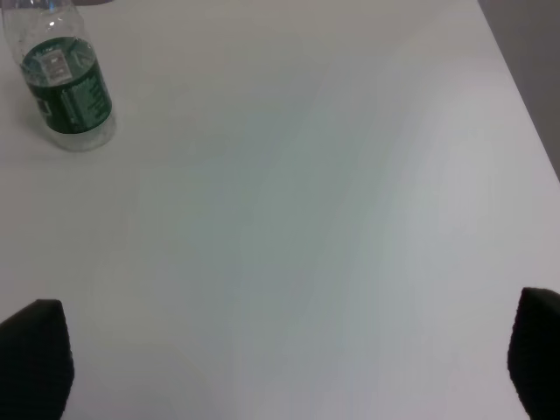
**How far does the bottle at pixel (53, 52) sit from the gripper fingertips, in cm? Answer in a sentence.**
Distance is 32.3 centimeters.

